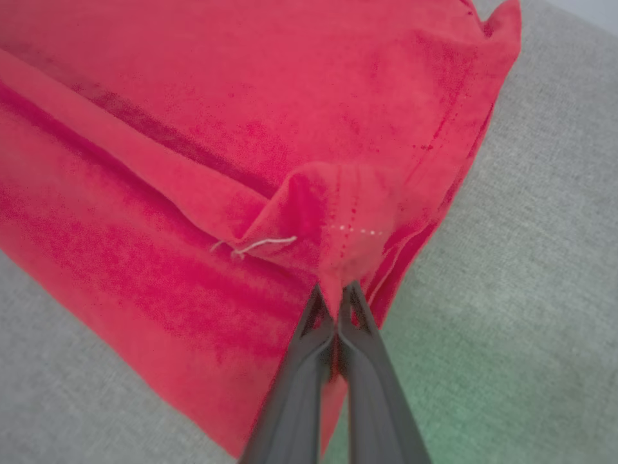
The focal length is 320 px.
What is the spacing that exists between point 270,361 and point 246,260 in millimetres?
40

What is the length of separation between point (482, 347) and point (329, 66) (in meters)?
0.149

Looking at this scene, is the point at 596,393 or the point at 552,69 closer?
the point at 596,393

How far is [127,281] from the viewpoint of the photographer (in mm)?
136

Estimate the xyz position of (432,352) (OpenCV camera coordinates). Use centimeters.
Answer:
(4.9, 4.8, 12.4)

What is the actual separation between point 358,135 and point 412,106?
2.9 cm

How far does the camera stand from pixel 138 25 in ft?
0.585

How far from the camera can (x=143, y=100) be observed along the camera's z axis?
0.165 meters

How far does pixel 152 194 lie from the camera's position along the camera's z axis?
5.66 inches

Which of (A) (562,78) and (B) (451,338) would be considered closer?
(B) (451,338)

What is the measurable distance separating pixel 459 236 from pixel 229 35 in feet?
0.515

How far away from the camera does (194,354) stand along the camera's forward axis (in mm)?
126

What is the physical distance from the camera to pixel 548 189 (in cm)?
14.2

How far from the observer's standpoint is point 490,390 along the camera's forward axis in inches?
4.70

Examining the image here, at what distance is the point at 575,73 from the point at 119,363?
0.887 feet

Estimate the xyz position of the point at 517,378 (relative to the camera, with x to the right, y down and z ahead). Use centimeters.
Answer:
(8.2, 5.8, 12.0)

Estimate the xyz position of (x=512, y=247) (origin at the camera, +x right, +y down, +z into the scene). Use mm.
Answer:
(89, 7, 134)

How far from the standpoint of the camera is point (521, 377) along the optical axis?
0.120 metres

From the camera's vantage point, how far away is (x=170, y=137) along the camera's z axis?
0.515 ft

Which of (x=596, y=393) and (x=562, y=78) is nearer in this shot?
(x=596, y=393)

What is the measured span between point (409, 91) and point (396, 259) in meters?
0.081
